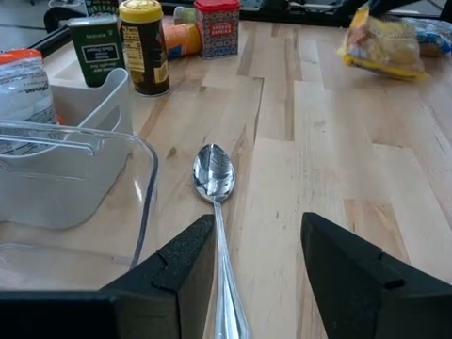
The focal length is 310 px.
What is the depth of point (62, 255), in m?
0.23
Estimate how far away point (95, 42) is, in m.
0.39
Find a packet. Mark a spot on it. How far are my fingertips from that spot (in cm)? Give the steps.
Where the fingertips would meet: pixel (259, 225), depth ≈ 11.0 cm
Packet: pixel (380, 47), depth ≈ 44.0 cm
Ahead = object depth − fingertip depth = 44.0 − 11.0 = 33.0 cm
Right of the fingertips ≈ 20.7 cm
Down from the fingertips ≈ -20.1 cm
Distance = √(ahead² + right² + down²) = √(33.0² + 20.7² + (-20.1)²) = 43.8 cm
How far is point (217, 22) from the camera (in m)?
0.47
